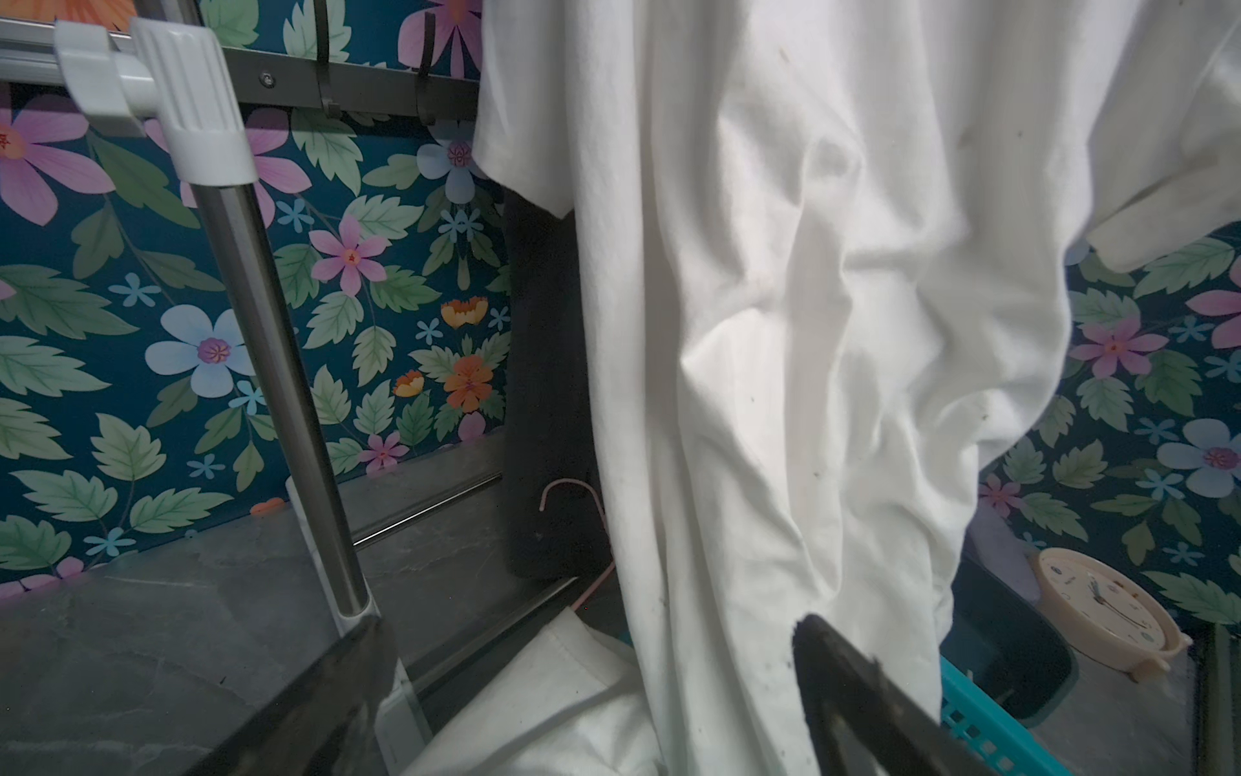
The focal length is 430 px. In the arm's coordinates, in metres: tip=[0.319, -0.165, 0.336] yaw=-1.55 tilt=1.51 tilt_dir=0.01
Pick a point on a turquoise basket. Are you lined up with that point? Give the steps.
Turquoise basket: at (976, 720)
Where the gripper would land, going straight down: below the image
Error right in the image ≈ 0.307 m
Error up in the image ≈ 0.103 m
Image right, in the arm's axes = (cos(yaw), sin(yaw)) = (cos(-1.55), sin(-1.55)) = (0.021, -1.000)
Image up, in the arm's axes = (-sin(yaw), cos(yaw)) = (1.000, 0.021)
Move = error right * image right + error up * image up = 0.307 * (0.021, -1.000) + 0.103 * (1.000, 0.021) = (0.109, -0.305) m
New position = tip + move = (0.319, -0.165) + (0.109, -0.305) = (0.428, -0.470) m
Length of the move = sqrt(0.109^2 + (-0.305)^2) = 0.324 m
Lined up (within 0.02 m)? 0.324 >= 0.02, so no
